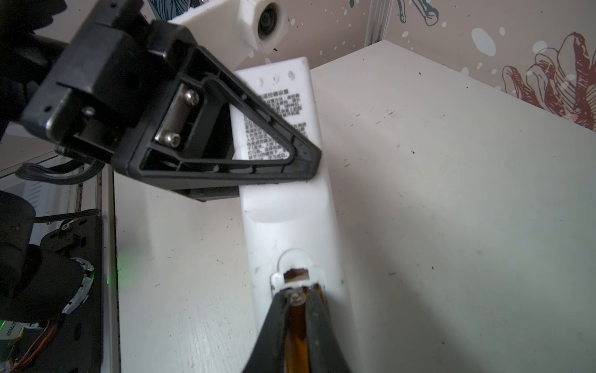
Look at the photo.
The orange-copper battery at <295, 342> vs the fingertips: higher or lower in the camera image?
Lower.
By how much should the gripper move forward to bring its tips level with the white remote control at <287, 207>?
2.5 cm.
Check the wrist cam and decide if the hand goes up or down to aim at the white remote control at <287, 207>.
Up.
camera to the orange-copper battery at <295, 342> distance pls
8.1 cm.
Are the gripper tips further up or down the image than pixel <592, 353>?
Up.
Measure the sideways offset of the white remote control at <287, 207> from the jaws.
0.3 cm left.
